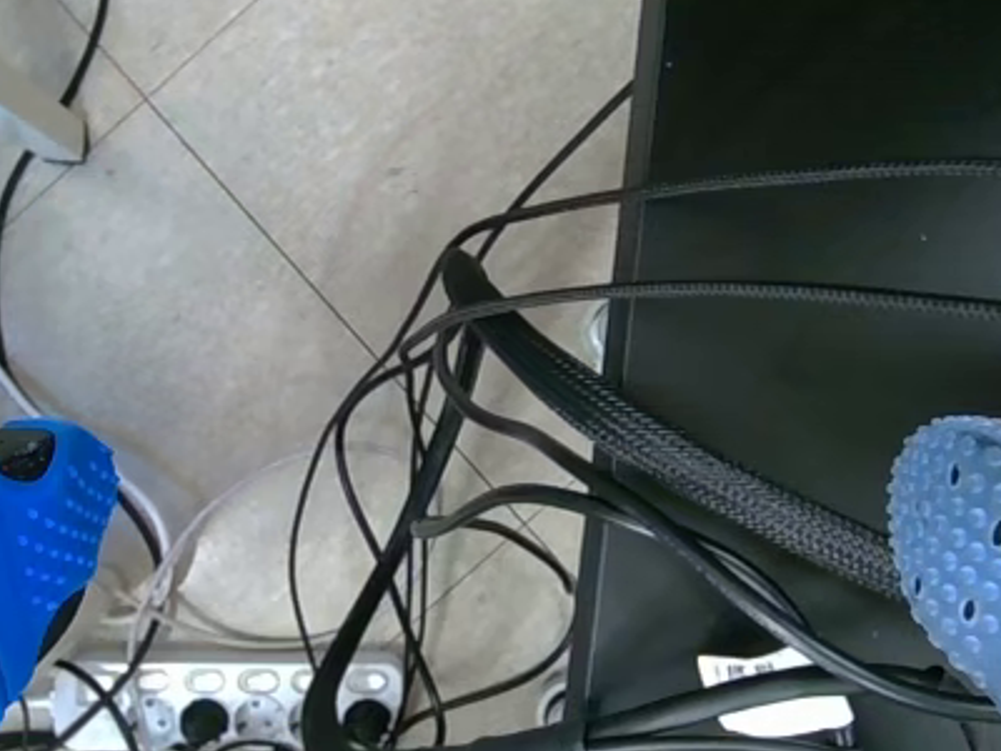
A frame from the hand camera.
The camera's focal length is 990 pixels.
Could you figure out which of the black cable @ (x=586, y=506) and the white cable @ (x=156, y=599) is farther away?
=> The white cable.
